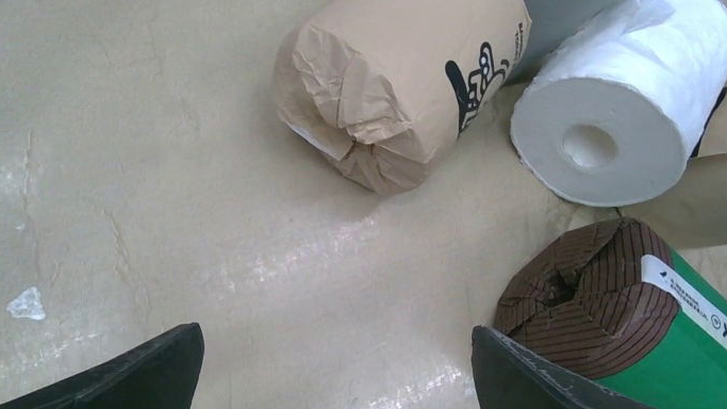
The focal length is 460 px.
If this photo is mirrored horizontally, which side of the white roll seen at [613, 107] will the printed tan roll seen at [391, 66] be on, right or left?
right
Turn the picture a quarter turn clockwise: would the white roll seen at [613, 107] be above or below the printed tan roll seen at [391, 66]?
below
